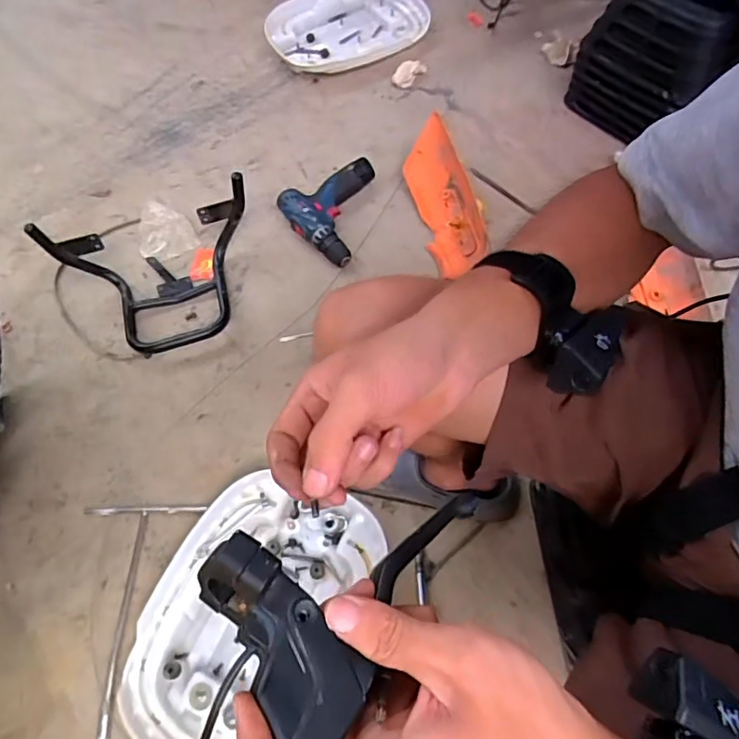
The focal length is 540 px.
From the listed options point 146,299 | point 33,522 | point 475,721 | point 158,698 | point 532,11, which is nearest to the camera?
point 475,721

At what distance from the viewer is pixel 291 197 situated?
955 millimetres

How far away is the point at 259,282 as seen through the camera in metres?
0.935

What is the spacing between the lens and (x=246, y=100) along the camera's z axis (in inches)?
45.71

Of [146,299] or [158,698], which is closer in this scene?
[158,698]

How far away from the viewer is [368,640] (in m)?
0.221

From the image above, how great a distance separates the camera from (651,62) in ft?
2.985

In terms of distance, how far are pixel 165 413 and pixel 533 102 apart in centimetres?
94.8

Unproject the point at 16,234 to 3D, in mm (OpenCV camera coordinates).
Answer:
(-663, -253, 989)

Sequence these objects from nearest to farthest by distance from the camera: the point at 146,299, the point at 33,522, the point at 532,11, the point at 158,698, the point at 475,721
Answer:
the point at 475,721, the point at 158,698, the point at 33,522, the point at 146,299, the point at 532,11

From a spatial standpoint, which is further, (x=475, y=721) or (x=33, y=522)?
(x=33, y=522)

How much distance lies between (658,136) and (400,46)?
1.029m

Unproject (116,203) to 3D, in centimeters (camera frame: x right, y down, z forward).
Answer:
(-48.8, -32.0, 102.3)

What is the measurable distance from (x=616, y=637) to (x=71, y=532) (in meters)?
0.691

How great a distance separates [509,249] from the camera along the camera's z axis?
1.174 feet

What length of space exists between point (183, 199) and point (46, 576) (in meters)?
0.709

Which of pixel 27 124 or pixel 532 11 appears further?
pixel 532 11

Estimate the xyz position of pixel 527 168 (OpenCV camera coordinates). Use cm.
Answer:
(30.3, -38.6, 104.3)

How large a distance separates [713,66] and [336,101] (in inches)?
26.84

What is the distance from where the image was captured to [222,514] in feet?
2.372

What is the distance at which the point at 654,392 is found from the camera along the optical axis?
1.280 feet

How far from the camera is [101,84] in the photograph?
1.191 m

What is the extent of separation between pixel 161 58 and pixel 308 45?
34.8 centimetres
